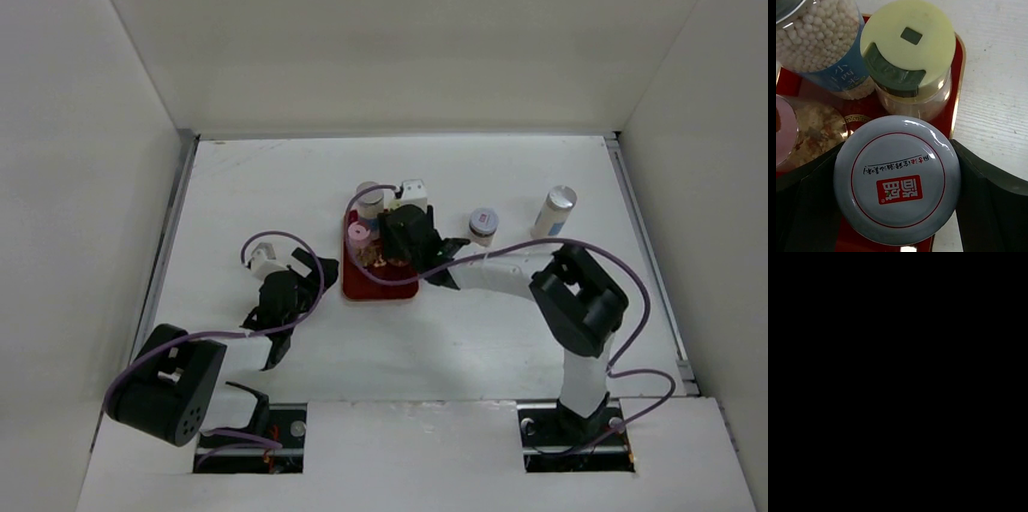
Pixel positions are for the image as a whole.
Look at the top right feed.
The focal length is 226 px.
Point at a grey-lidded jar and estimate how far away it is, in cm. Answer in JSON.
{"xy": [897, 178], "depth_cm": 10.8}
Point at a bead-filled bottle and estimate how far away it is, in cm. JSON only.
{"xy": [808, 31], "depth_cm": 9.4}
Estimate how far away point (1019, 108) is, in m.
0.208
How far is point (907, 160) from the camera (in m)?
0.109
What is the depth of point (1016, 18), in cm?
21.9
